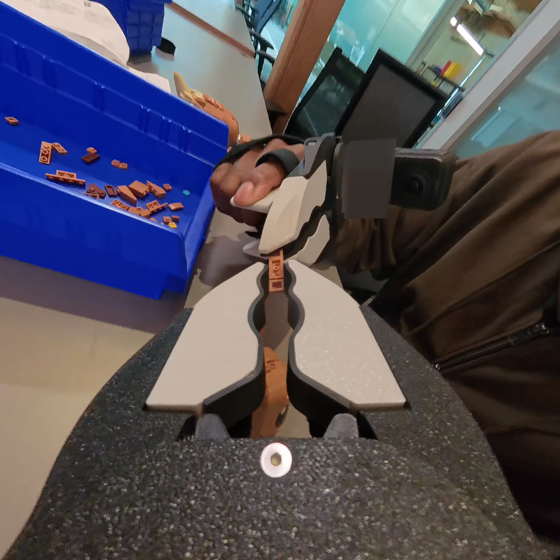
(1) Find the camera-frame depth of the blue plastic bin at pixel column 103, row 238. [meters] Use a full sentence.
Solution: Relative to the camera, the blue plastic bin at pixel column 103, row 238 sits at a depth of 0.18 m.
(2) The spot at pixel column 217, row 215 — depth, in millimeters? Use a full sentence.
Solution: The camera sees the spot at pixel column 217, row 215 at a depth of 367 mm.
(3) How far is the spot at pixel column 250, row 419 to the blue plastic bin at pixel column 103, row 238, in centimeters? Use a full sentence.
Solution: The spot at pixel column 250, row 419 and the blue plastic bin at pixel column 103, row 238 are 17 cm apart.
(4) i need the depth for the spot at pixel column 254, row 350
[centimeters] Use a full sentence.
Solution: Relative to the camera, the spot at pixel column 254, row 350 sits at a depth of 8 cm.
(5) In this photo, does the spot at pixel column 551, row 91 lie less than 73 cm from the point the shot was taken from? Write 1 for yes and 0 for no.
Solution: 0
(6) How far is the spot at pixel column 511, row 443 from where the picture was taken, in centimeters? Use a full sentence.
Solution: The z-distance from the camera to the spot at pixel column 511, row 443 is 25 cm.
